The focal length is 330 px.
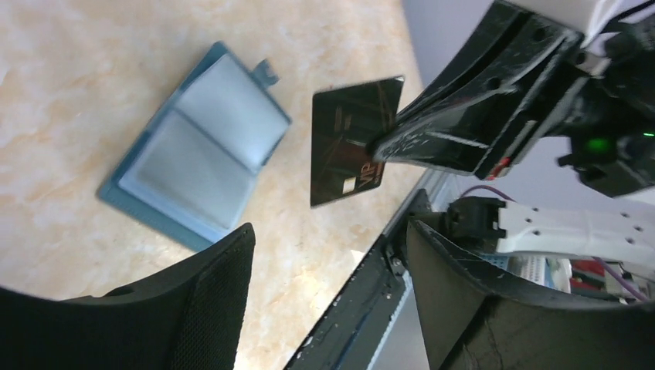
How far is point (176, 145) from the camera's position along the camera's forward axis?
245mm

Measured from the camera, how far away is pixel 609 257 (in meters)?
0.429

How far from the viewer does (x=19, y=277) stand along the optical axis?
184 mm

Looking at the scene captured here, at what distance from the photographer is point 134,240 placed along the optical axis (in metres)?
0.233

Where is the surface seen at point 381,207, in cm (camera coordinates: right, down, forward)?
(7.7, 3.6, 52.5)

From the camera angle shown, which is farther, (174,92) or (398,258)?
(398,258)

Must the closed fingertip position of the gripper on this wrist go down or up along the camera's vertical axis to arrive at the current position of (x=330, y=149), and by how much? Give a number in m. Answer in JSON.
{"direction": "up", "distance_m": 0.039}

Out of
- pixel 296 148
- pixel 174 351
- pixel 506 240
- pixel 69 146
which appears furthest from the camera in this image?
pixel 506 240

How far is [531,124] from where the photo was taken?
20.4cm

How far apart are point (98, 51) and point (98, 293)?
162mm

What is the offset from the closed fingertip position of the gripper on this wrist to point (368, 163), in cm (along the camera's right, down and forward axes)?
(2.3, -3.3, 6.5)

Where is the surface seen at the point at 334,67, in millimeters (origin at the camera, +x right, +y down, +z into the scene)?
(1, -158, 447)

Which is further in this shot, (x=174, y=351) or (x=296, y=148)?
(x=296, y=148)

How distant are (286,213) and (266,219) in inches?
1.14

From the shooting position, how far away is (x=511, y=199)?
2.579 ft

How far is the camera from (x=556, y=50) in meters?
0.181

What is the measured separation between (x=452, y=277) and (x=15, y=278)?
229mm

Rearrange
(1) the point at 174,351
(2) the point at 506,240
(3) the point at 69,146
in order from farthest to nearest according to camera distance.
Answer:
(2) the point at 506,240 → (3) the point at 69,146 → (1) the point at 174,351

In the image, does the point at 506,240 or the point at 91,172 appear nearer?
the point at 91,172

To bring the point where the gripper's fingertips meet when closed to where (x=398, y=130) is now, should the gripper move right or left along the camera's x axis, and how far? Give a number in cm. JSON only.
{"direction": "right", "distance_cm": 3.9}

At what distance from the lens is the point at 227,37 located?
1.019 feet

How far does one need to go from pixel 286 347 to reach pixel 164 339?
307 millimetres

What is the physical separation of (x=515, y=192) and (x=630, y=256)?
1.212ft

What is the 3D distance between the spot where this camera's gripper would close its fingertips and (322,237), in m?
0.257

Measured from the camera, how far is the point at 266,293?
1.069ft

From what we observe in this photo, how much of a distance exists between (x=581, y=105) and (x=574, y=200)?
59.8 centimetres

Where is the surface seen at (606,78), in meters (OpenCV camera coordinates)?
(0.180, -0.070, 0.217)
